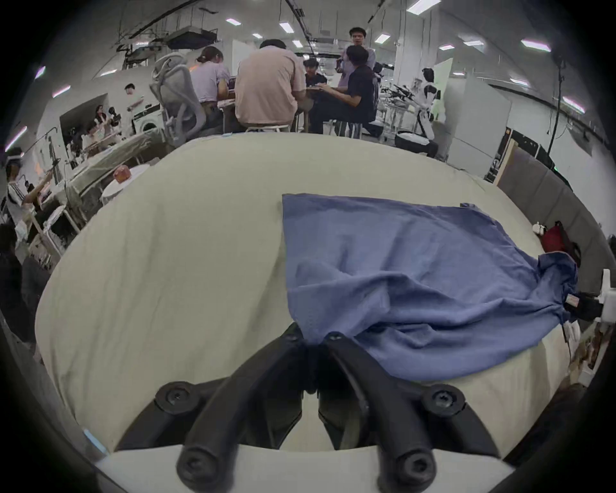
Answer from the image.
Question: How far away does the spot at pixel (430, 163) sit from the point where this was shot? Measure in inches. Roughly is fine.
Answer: 28in

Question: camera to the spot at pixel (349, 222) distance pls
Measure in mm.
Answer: 277mm

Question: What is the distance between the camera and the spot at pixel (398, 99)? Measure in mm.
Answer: 2243mm

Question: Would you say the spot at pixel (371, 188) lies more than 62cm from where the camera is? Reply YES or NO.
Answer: NO

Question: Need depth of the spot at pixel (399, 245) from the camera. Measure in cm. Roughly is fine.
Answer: 24cm

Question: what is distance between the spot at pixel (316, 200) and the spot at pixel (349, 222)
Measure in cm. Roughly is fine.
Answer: 9cm

